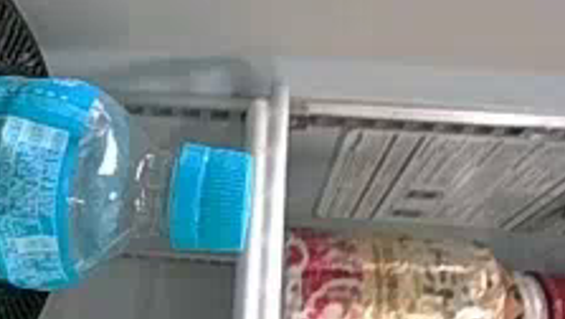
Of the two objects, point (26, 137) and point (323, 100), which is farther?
point (323, 100)

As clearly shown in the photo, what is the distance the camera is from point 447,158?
0.310 m

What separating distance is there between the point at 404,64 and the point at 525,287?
0.104m

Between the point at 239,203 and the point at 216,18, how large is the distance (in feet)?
0.282

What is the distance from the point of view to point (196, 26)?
0.710 feet

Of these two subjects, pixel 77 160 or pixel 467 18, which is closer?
pixel 77 160

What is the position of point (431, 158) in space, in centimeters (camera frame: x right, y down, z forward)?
(8.1, 0.0, 31.1)

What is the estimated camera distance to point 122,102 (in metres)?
0.259

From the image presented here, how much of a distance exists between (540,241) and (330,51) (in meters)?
0.282

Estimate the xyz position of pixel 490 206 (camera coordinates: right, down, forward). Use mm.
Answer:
(133, 31, 370)

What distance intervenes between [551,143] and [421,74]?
9.1 cm

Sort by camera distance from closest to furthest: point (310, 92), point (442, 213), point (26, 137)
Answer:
1. point (26, 137)
2. point (310, 92)
3. point (442, 213)

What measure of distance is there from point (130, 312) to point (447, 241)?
0.374 metres

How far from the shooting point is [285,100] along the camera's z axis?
218 millimetres

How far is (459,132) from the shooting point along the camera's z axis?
11.01 inches

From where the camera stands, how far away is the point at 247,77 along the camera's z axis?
0.807 ft

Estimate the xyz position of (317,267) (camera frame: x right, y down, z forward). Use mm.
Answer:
(13, 42, 217)

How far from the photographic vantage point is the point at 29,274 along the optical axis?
144 mm

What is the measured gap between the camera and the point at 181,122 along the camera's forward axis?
0.904 feet

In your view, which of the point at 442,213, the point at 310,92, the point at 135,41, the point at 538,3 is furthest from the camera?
the point at 442,213

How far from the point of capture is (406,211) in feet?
1.253

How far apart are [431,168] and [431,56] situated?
0.107 m

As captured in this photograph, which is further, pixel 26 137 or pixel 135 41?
pixel 135 41
